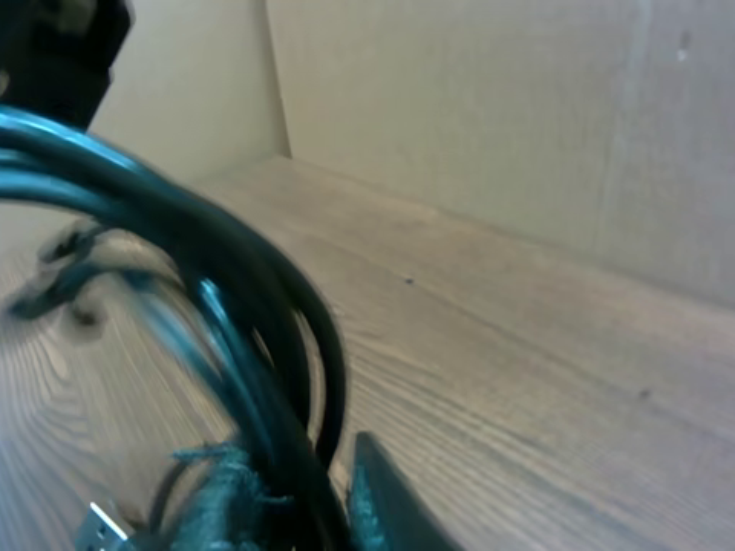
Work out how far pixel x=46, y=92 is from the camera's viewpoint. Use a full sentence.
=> Pixel x=46, y=92 sits 13.6 cm from the camera.
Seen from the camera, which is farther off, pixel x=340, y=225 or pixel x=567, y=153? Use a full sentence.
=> In terms of distance to the camera, between pixel x=340, y=225 and pixel x=567, y=153 the larger belongs to pixel x=340, y=225.
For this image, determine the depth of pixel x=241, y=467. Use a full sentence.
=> The depth of pixel x=241, y=467 is 7.5 cm.
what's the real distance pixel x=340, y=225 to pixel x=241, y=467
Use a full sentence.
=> Between pixel x=340, y=225 and pixel x=241, y=467, the distance is 69.3 cm.
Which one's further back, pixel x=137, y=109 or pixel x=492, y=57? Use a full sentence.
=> As for pixel x=137, y=109 and pixel x=492, y=57, the farther away is pixel x=137, y=109.
